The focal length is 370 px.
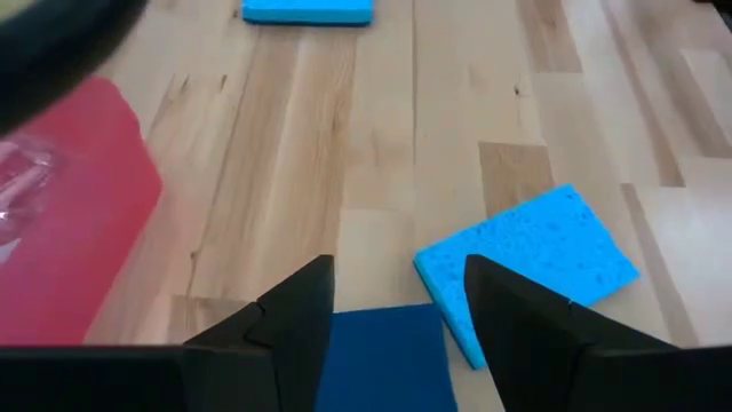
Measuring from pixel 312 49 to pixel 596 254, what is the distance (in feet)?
0.78

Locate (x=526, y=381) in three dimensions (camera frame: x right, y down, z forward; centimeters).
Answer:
(3.2, 3.5, 7.4)

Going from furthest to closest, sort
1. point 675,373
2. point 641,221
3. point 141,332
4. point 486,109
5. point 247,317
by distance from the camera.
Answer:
point 486,109, point 641,221, point 141,332, point 247,317, point 675,373

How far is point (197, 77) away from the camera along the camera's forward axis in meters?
0.27

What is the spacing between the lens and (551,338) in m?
0.07

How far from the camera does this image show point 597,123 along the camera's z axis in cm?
25.9

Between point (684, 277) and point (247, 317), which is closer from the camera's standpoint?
point (247, 317)

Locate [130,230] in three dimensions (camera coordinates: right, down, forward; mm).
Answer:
(-129, 11, 199)

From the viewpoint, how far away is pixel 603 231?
7.72 inches

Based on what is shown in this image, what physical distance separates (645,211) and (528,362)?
20.9 centimetres

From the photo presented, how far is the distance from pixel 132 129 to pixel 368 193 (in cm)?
13.0

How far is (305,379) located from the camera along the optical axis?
77mm

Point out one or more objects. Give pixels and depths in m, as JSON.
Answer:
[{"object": "dark sponge", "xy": [383, 357], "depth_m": 0.166}]

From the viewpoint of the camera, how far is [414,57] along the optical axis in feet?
0.93

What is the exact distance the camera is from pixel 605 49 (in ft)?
0.97

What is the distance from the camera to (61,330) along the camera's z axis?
0.542 ft

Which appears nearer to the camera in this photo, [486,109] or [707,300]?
[707,300]

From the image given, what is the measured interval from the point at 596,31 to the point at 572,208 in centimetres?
19.9
